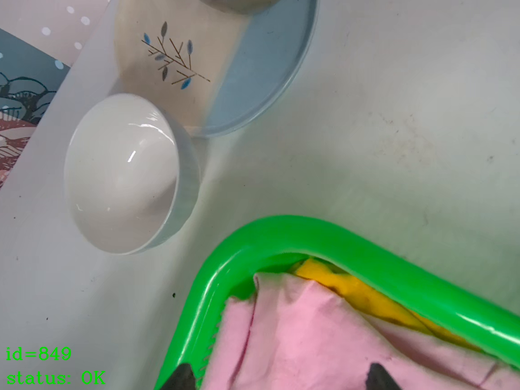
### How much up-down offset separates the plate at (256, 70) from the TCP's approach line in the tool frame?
up: 0.069 metres

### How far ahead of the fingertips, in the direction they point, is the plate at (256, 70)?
approximately 0.225 metres

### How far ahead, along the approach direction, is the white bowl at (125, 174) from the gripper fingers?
approximately 0.211 metres

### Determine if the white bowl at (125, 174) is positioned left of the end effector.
yes

